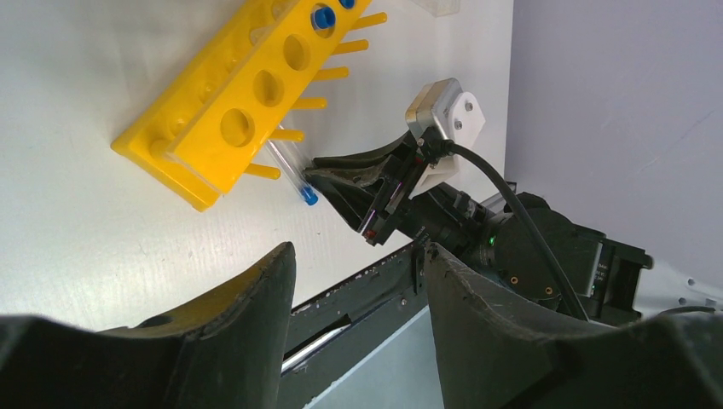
Question: Between the point at x=121, y=177 and the point at x=261, y=351, which is at greater depth? Answer in JSON.
Answer: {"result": "point at x=121, y=177"}

Question: How far is it from the point at x=205, y=319 over to the point at x=247, y=98? (Unit: centimetres) Round it. Answer in JSON.
Answer: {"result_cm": 17}

Question: Which lies at the greater depth: the point at x=247, y=98 or the point at x=437, y=169? Answer in JSON.
Answer: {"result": "point at x=437, y=169"}

Question: what's the real distance the point at x=101, y=374 to the point at x=121, y=177
(Unit: centimetres) Round it. Answer in JSON.
Answer: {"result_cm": 24}

Question: From this vantage point, how far off is the point at x=101, y=374? (Unit: centimetres) Round it. Answer in JSON.
Answer: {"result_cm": 4}

Question: Say the depth of the point at x=205, y=319. (Unit: centimetres) Round it. Answer in JSON.
Answer: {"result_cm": 7}

Question: For this image, is the point at x=171, y=165 less than 50 cm away from the camera? Answer in JSON.
Answer: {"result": true}

